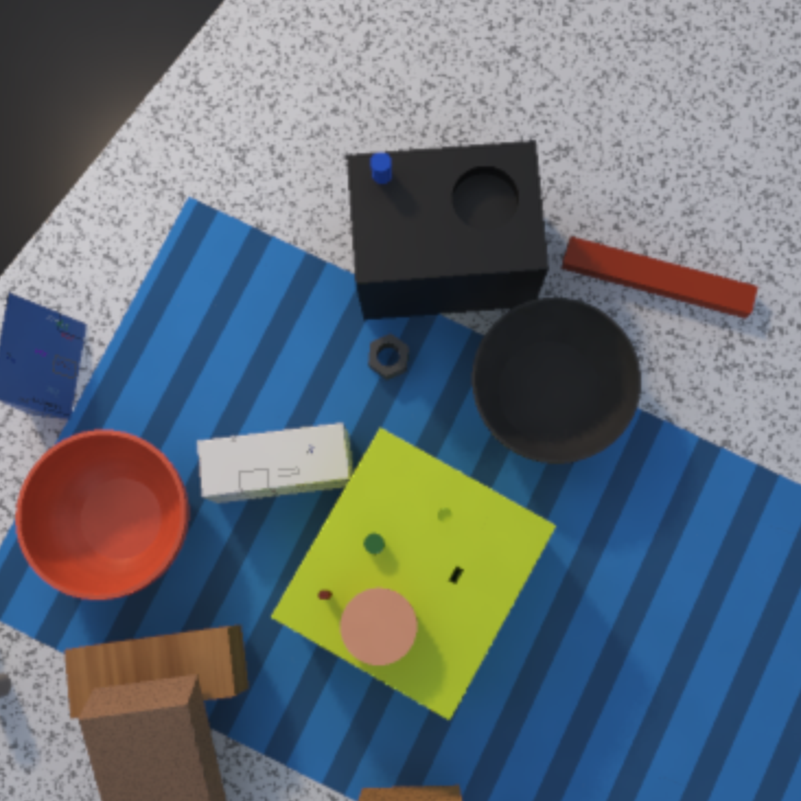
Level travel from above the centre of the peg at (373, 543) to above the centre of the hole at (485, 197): 22.3 centimetres
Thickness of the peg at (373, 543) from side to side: 1.2 centimetres
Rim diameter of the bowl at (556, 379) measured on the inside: 10.5 centimetres
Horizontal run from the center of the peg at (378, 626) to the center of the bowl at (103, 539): 18.9 centimetres
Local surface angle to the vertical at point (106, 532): 90 deg
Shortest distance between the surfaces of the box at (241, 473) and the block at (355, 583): 0.5 centimetres
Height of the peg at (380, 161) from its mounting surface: 1.7 centimetres
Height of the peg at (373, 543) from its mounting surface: 0.9 centimetres
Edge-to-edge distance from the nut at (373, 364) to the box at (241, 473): 4.5 centimetres
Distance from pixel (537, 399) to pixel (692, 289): 12.9 centimetres
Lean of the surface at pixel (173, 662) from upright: 90 deg
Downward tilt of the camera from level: 78 deg
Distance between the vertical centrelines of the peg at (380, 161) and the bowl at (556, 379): 16.4 centimetres
